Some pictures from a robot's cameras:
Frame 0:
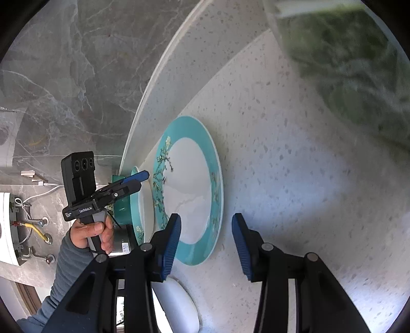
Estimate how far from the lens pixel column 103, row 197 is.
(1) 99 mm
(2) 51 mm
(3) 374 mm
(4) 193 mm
(4)

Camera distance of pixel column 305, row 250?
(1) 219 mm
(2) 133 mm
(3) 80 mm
(3)

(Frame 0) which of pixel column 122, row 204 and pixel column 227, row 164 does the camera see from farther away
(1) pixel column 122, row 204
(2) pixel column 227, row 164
(1)

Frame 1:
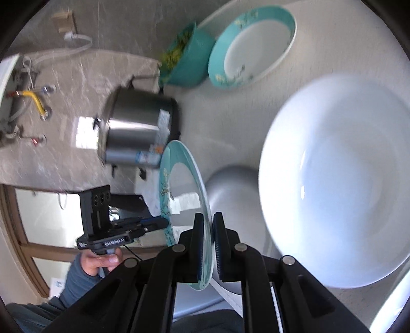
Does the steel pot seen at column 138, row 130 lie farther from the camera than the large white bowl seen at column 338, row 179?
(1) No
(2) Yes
(2)

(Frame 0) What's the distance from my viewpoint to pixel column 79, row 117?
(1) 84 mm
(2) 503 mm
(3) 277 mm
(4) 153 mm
(3)

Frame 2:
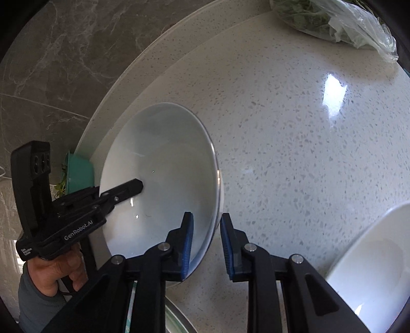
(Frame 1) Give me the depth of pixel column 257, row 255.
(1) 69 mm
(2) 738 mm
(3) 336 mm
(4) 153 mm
(1)

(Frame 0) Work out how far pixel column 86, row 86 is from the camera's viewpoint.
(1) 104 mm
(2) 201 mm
(2)

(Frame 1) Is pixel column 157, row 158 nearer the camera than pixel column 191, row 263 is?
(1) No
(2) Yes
(1)

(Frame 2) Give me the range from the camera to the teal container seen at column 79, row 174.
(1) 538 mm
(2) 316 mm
(2)

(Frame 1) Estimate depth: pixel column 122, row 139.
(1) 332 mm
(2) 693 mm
(1)

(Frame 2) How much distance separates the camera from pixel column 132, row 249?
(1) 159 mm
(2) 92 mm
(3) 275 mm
(1)

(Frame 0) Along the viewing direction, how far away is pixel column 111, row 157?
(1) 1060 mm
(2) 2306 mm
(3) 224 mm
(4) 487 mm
(4)

